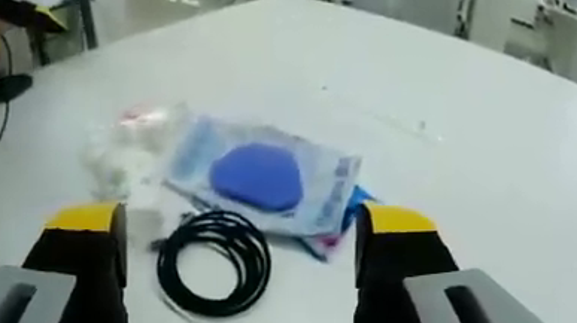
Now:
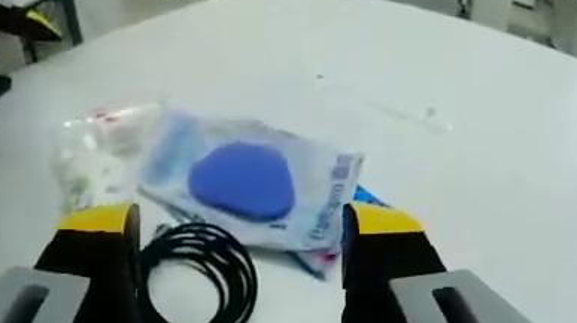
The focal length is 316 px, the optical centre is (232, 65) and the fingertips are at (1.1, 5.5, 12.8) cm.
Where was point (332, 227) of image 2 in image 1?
[334, 217]
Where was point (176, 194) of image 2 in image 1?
[198, 187]
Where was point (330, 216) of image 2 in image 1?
[332, 208]
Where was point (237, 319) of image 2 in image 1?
[253, 293]
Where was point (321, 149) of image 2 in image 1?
[326, 152]
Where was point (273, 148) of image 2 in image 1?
[285, 150]
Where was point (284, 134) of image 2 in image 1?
[294, 138]
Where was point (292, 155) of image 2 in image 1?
[302, 156]
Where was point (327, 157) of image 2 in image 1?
[331, 158]
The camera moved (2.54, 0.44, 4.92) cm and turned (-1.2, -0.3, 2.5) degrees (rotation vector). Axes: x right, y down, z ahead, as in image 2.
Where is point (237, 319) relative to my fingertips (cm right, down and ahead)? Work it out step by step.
Same point in image 1: (253, 293)
Lens distortion: too large to triangulate
Estimated depth ≈ 18.0 cm
Right of the camera ≈ 0.4 cm
Down from the camera ≈ 19.1 cm
From the fingertips = (right, down, depth) - fingertips = (0.4, 19.1, 18.0) - (1.1, 5.5, 12.8) = (-0.7, 13.6, 5.2) cm
Between the fingers? no
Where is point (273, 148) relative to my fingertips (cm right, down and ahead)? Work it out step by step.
Same point in image 1: (285, 150)
Lens distortion: small
Corrected for the turn = (285, 150) rotated by (1.2, 0.3, -2.5) degrees = (290, 141)
Disparity in x = 290 - 273 = 17 px
Pixels from centre = 290 - 232 = 58 px
Depth = (focal length · move right - pixels from centre · move ahead) / disparity = (316 · 2.54 - 58 · 4.92) / 17 = (802.64 - 285.36) / 17 = 517.28 / 17 = 30.4 cm
Right of the camera ≈ 4.1 cm
Down from the camera ≈ 8.2 cm
From the fingertips = (right, down, depth) - fingertips = (4.1, 8.2, 30.4) - (1.1, 5.5, 12.8) = (3.0, 2.7, 17.6) cm
Between the fingers? no
